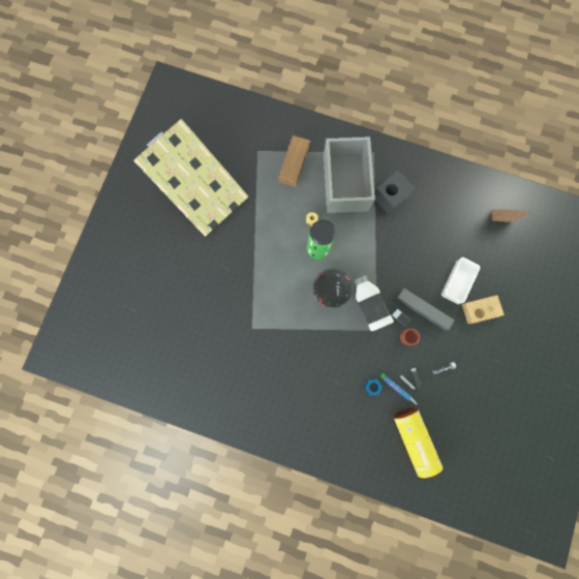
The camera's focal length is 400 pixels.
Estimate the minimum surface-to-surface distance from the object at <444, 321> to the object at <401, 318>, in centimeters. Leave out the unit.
1.9
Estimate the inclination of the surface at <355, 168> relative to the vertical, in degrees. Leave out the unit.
90
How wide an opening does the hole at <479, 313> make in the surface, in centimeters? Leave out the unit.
2.3
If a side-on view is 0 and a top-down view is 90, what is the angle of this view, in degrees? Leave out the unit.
82
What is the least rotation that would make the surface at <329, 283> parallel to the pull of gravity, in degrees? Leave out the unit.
90
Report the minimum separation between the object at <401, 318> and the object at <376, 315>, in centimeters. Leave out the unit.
1.3
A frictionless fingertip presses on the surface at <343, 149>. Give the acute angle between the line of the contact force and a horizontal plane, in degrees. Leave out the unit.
0
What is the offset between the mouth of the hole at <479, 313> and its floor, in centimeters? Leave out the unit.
1.3
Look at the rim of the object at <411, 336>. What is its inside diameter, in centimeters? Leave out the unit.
3.1
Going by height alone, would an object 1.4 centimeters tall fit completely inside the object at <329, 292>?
Yes
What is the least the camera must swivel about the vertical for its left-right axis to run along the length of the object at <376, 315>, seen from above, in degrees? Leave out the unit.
67
